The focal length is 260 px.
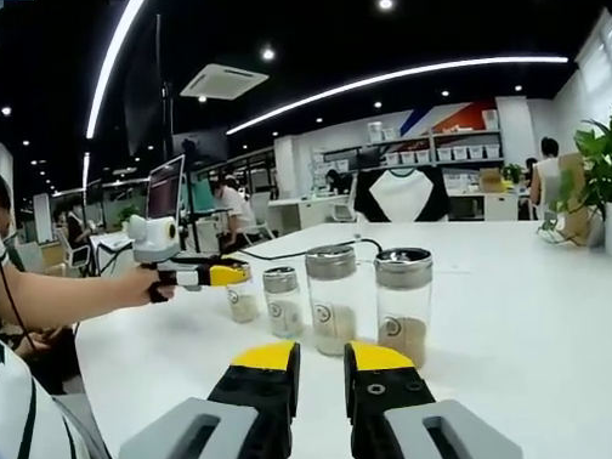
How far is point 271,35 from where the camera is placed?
237.8 cm

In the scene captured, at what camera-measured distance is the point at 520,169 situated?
2.15 metres

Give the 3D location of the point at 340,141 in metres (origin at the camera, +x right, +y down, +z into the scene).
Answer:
(0.768, -1.997, 5.541)

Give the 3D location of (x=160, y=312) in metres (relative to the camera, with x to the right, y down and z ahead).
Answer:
(-0.286, 0.162, 0.426)

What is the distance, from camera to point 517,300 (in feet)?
0.92

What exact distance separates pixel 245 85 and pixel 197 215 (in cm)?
221.0

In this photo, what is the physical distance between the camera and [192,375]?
24.4 cm

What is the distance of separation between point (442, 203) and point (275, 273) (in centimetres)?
103.8

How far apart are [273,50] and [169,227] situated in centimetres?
310.6

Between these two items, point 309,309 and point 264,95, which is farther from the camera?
point 264,95

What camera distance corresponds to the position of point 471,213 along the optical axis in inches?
111.72

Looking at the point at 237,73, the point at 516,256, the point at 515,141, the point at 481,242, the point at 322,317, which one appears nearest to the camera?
the point at 322,317

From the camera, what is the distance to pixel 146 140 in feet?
2.87

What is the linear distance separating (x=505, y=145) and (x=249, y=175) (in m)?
5.61

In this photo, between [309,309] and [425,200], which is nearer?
[309,309]

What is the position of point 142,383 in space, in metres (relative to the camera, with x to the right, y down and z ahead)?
(-0.198, 0.182, 0.219)

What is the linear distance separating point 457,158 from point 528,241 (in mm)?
4374

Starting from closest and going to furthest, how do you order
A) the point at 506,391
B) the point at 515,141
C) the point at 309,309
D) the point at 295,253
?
the point at 506,391 < the point at 309,309 < the point at 295,253 < the point at 515,141

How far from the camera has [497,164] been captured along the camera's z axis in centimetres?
359.7

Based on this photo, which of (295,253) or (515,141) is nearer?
(295,253)

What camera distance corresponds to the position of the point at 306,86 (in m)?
4.11

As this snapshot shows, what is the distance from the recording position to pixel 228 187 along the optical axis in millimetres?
2553

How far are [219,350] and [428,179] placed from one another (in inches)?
46.30
